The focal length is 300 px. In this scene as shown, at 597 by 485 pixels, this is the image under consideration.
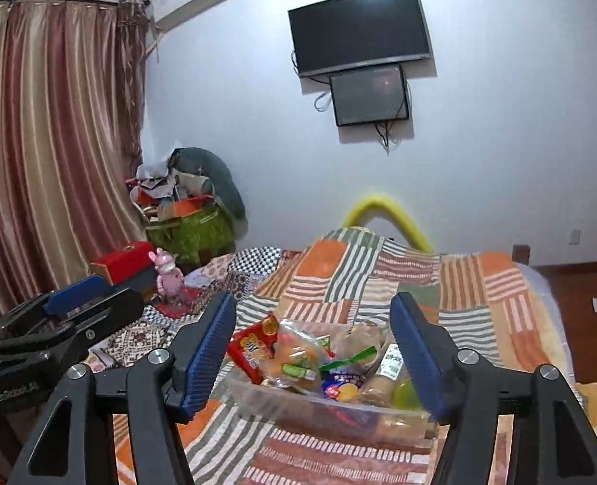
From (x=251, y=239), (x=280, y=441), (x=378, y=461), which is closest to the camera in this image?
(x=378, y=461)

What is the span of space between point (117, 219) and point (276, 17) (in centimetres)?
162.9

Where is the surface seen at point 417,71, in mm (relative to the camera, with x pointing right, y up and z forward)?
(609, 882, 1267)

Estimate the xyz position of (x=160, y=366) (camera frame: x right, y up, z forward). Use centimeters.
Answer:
(-4.1, -3.7, 7.7)

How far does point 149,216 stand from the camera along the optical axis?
175.4 centimetres

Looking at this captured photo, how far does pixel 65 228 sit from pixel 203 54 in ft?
4.73

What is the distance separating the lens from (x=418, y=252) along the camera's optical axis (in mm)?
933

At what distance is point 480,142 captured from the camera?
4.213 feet

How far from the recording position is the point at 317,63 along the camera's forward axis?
138.4 centimetres

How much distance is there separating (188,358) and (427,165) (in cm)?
160.7

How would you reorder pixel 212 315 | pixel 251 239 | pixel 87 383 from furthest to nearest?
1. pixel 251 239
2. pixel 212 315
3. pixel 87 383

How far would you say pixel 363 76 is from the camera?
132.5 centimetres

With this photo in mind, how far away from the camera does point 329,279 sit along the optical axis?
2.684ft

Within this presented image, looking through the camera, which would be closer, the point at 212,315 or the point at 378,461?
the point at 212,315

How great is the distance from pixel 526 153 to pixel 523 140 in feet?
0.25

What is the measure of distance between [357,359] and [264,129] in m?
1.65

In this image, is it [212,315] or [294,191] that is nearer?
[212,315]

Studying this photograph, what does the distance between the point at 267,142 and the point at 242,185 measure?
0.34 m

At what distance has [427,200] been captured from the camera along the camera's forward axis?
1520 mm

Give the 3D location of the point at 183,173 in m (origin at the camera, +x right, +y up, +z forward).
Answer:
(-0.776, 0.457, 1.863)

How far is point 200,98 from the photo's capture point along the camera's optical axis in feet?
5.93

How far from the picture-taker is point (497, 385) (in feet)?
0.20

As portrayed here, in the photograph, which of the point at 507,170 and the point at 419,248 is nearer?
the point at 507,170
